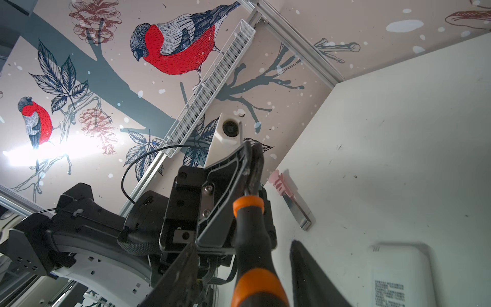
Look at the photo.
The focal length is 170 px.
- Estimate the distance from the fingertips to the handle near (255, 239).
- About 14 mm
